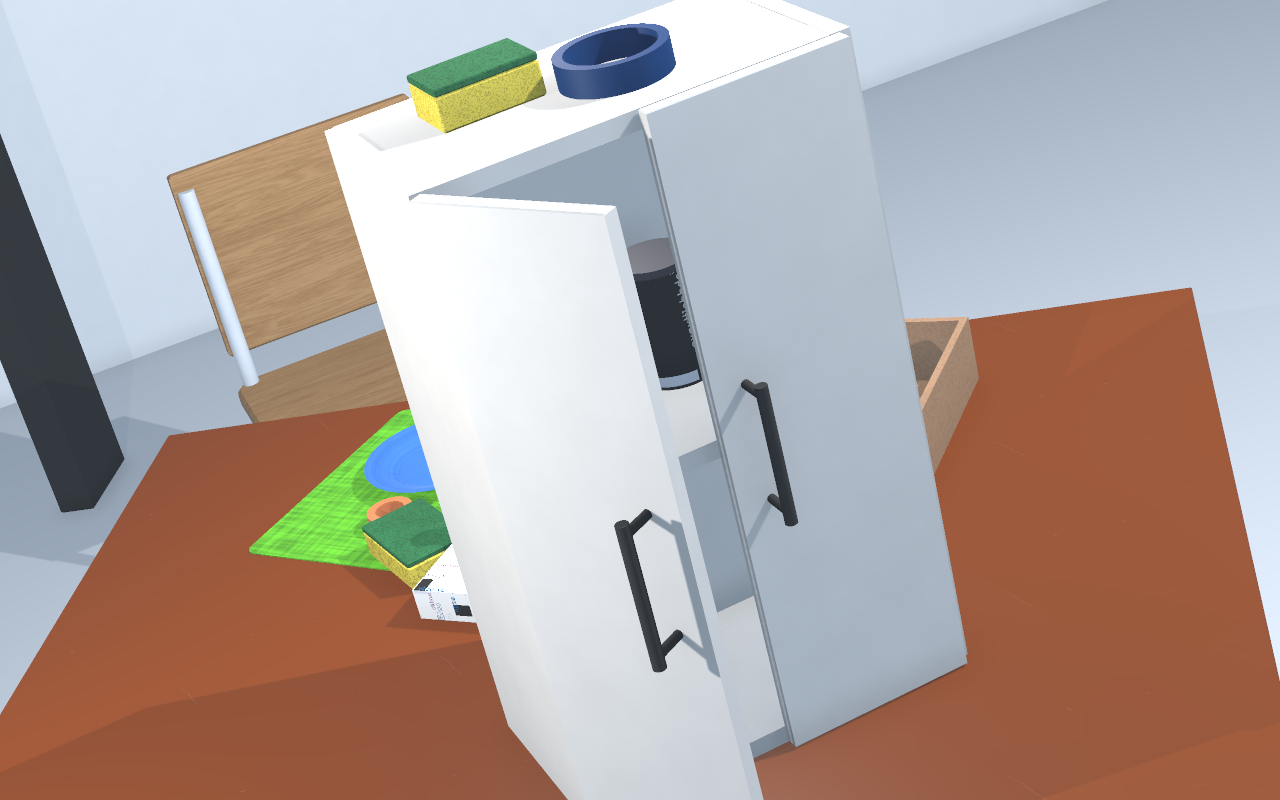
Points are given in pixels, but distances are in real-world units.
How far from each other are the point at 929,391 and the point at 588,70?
0.696 m

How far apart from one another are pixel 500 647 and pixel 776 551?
26.7 centimetres

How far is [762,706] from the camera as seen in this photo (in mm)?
1923

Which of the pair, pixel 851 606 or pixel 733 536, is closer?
pixel 851 606

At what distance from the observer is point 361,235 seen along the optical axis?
1.770 metres

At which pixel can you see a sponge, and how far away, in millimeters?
[476, 85], 1674 millimeters

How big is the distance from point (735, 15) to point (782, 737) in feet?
2.003

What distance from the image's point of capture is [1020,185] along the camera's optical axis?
490.9cm

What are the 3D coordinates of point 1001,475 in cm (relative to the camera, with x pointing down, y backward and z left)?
(7.5, -220.1, -35.9)

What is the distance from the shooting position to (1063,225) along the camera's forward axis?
4.681 metres

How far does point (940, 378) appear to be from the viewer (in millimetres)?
2253

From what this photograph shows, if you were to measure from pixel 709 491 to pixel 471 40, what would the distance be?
3340mm

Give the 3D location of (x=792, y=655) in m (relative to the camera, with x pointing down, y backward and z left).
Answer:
(0.213, -1.850, -0.127)

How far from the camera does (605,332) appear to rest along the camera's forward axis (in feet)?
5.002

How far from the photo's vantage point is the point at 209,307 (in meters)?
5.188

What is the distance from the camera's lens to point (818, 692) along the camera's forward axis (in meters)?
1.875

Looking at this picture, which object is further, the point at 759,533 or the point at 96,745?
the point at 96,745

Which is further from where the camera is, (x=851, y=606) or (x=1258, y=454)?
(x=1258, y=454)
